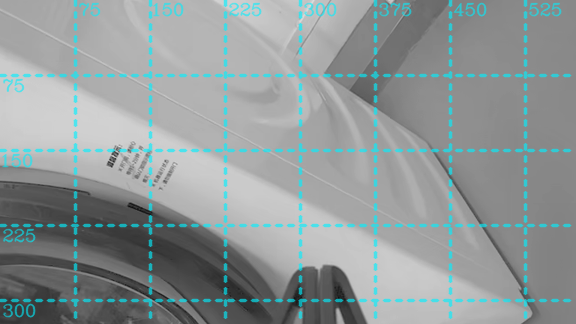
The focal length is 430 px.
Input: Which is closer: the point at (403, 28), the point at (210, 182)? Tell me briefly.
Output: The point at (210, 182), by the look of it.
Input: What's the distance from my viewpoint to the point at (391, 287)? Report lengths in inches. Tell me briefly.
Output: 17.4 inches or so.
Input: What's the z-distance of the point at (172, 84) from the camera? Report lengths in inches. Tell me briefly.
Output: It's roughly 16.2 inches from the lens.
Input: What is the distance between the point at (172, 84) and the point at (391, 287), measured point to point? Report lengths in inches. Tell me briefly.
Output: About 11.8 inches, straight-line.
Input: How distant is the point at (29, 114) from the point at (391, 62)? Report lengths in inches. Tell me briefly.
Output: My estimate is 36.4 inches.
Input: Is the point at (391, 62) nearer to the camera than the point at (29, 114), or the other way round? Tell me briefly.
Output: The point at (29, 114), I think.
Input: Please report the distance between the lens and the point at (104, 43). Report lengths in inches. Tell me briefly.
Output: The camera is 15.5 inches from the point at (104, 43).
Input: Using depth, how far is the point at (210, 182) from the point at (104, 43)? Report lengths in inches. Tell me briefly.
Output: approx 6.2 inches
